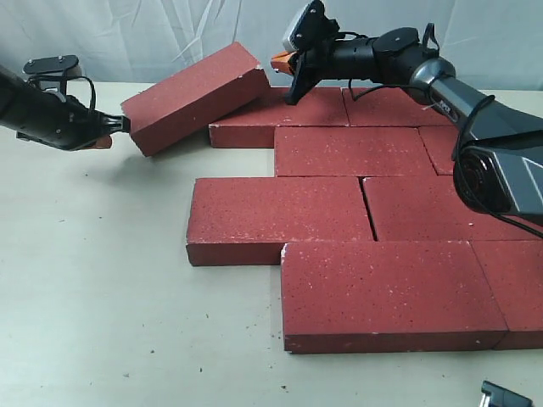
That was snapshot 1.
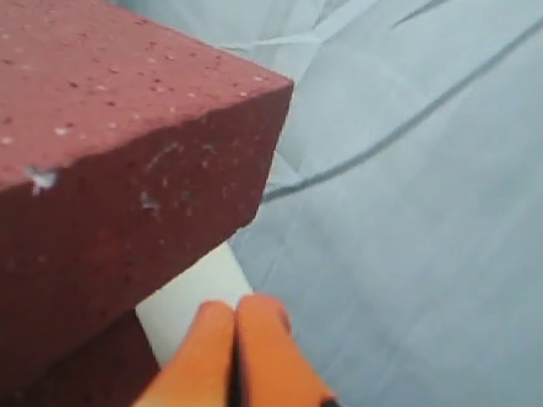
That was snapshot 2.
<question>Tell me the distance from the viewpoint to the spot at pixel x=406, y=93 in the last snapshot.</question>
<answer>About 28.1 cm.</answer>
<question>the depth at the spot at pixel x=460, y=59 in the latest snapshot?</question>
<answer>About 25.9 cm.</answer>
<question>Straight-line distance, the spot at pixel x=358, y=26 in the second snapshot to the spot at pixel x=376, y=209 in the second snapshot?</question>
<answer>About 9.2 cm.</answer>
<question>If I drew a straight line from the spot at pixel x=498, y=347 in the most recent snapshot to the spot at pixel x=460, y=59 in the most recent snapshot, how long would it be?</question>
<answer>About 11.9 cm.</answer>
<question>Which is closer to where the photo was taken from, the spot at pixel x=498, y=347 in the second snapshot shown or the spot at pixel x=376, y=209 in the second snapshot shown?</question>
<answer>The spot at pixel x=498, y=347 in the second snapshot shown.</answer>
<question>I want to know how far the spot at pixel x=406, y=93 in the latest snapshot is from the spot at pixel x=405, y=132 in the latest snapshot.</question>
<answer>About 1.7 cm.</answer>
